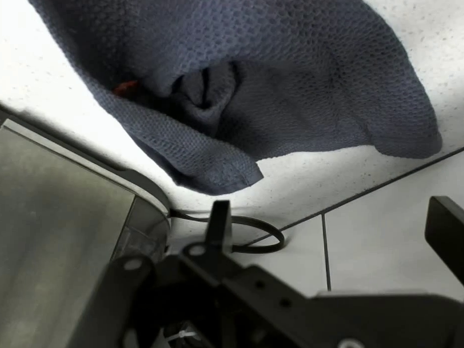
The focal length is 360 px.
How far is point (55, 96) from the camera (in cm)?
31.5
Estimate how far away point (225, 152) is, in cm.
28.5
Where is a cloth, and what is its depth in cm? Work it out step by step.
Location: (238, 80)
Edge pixels: (94, 95), (426, 95)
Span in the image = 426 - 94 = 332 px
Actual span: about 23.8 cm
Distance = focal length * actual span / span in the image = 360 * 23.8 / 332 = 25.8 cm
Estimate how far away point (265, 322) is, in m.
0.078
